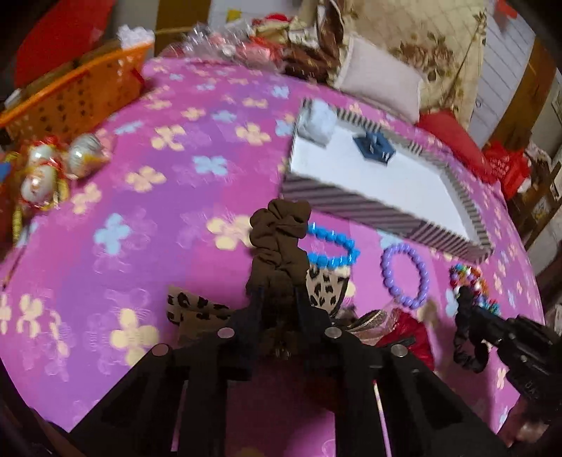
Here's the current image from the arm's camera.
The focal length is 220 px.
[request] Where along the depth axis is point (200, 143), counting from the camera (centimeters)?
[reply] 23.4 cm
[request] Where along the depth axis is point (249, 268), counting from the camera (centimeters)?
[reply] 15.9 cm
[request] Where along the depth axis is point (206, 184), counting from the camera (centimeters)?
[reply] 19.8 cm
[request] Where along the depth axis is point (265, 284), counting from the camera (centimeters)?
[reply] 12.5 cm
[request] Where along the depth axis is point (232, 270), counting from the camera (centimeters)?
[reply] 15.5 cm
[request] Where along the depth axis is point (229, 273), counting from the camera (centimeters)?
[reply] 15.3 cm
